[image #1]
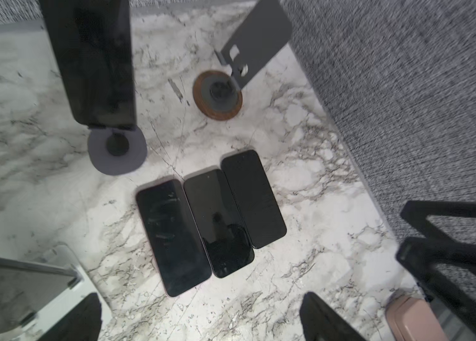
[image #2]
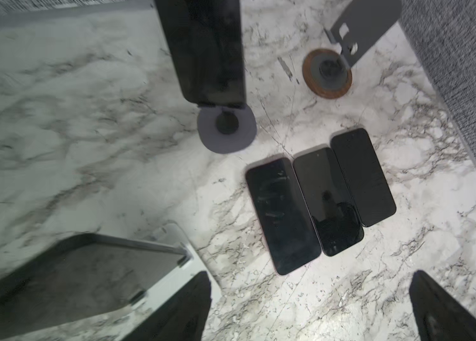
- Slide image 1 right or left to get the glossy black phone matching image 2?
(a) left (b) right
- (b)
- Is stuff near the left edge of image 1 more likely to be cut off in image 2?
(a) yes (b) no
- (b)
